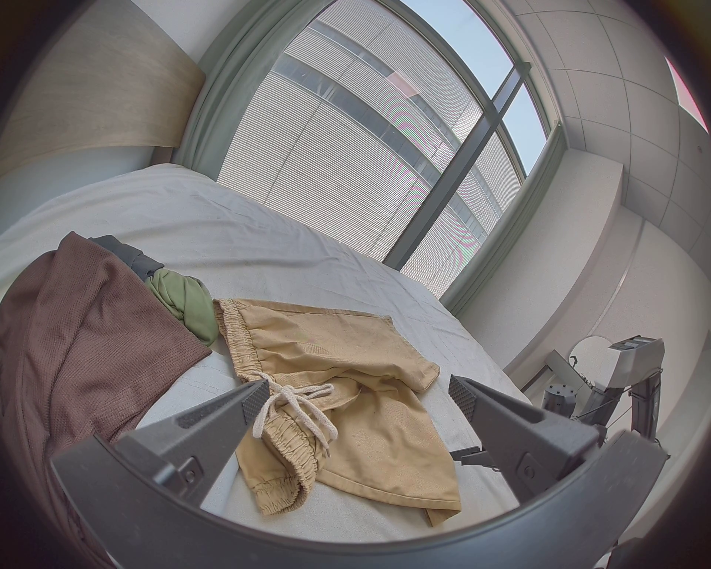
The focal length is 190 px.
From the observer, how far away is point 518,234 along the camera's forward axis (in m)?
1.652

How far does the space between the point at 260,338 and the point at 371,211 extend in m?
1.258

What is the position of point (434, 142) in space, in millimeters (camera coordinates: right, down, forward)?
(599, -1057, 1170)

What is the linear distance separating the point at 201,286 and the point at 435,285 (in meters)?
1.871

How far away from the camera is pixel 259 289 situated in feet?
1.203

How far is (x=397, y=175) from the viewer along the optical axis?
4.021ft

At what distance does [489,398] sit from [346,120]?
1.338 metres

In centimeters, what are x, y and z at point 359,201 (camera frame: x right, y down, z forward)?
(3.1, -56.0, 123.6)

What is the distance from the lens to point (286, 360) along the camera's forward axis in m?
0.210

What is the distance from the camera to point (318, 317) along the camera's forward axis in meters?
0.410

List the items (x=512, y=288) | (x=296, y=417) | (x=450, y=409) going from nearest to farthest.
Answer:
(x=296, y=417)
(x=450, y=409)
(x=512, y=288)

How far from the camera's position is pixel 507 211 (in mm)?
1505

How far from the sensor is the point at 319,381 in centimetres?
21.6

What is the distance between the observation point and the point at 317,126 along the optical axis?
89.5 centimetres

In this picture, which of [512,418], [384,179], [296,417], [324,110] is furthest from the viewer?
[384,179]

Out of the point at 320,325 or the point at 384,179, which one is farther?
the point at 384,179

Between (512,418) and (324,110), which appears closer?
(512,418)

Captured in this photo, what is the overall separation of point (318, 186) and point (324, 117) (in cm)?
41.6

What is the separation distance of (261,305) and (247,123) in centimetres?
107.4

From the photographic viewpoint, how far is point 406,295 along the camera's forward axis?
1003mm

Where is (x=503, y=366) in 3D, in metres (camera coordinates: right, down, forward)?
(1.430, 0.797, 1.476)

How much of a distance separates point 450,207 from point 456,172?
28.4cm
